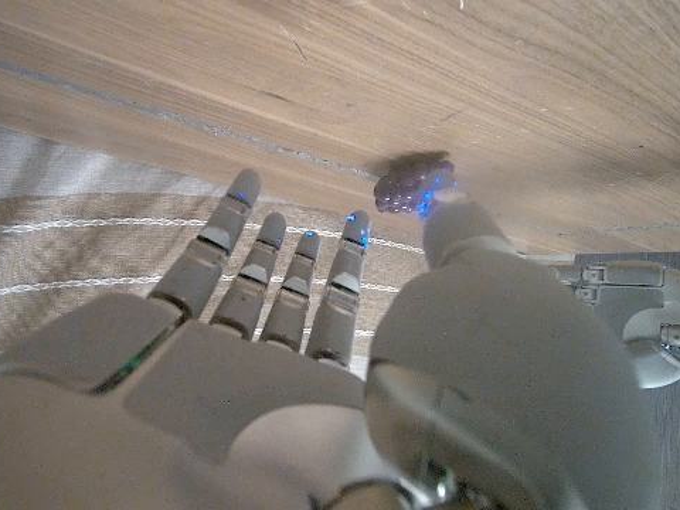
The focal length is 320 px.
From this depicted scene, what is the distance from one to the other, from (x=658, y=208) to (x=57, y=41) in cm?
76.0

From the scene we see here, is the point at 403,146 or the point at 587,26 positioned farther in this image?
the point at 403,146

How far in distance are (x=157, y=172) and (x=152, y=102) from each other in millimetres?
286

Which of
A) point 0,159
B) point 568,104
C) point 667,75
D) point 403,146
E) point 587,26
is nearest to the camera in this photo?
point 587,26

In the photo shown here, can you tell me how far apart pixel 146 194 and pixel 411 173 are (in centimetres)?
50.2

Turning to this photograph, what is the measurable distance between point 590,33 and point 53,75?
482 mm

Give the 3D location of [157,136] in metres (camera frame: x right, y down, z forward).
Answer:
(-0.271, -0.162, 0.447)

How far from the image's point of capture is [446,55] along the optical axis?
0.252 m

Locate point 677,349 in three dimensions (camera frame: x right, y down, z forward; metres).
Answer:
(0.347, 0.092, 0.370)

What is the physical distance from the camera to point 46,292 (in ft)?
1.691

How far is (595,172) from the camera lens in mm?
418

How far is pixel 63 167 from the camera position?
20.54 inches

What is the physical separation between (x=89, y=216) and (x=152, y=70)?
0.399m

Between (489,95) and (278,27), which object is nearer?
(278,27)

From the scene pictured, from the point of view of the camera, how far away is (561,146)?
0.365 meters

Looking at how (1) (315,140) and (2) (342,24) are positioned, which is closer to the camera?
(2) (342,24)

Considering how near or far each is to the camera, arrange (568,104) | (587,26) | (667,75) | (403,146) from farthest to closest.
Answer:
(403,146), (568,104), (667,75), (587,26)

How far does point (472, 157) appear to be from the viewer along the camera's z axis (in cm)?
41.2

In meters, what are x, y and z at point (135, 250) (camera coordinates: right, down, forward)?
(-0.400, -0.009, 0.575)

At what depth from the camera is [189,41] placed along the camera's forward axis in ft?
0.840

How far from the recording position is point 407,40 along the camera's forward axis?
0.240 metres

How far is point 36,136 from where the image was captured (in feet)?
1.641

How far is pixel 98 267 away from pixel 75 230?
0.245 ft
